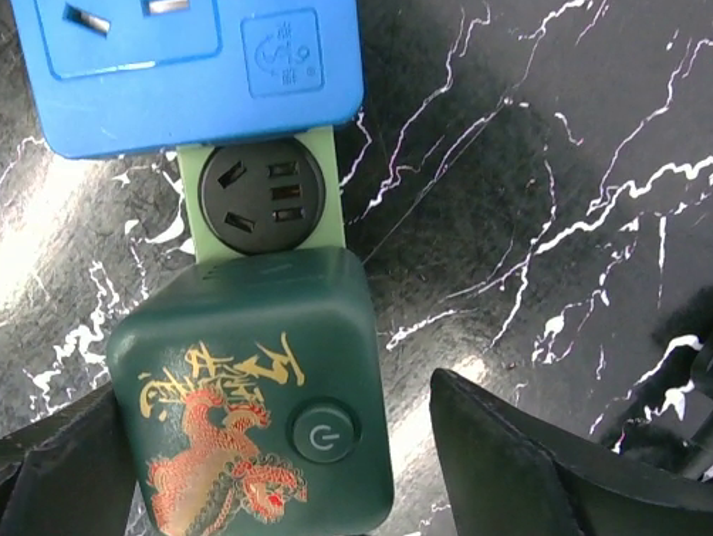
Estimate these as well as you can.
Which is it for the blue cube plug to reach the light green power strip: farther from the camera, or closer to it?
=> farther
To reach the dark green block seen at [254, 344], which vertical direction in the picture must the blue cube plug travel?
=> down
How should the gripper move laterally to line up with the light green power strip: to the right or to the left?
=> left
How do I get the light green power strip seen at [208, 246] to the location of the dark green block seen at [254, 344]? Answer in camera directions: left/right, up/down, forward/back.
=> right 1.7 cm / down 2.5 cm / back 5.2 cm
Does the claw lie to the right of the blue cube plug here? True or false?
=> true
